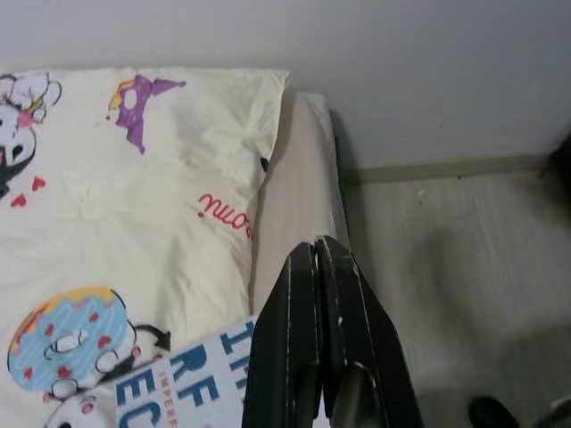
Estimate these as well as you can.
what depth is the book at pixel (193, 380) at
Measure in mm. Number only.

391

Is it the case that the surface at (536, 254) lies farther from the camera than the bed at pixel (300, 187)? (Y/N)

Y

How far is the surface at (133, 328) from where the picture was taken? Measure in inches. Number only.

16.5

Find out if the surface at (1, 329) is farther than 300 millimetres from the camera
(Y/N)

Y

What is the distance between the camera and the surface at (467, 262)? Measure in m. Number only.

0.837

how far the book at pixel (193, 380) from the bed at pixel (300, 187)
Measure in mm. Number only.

282

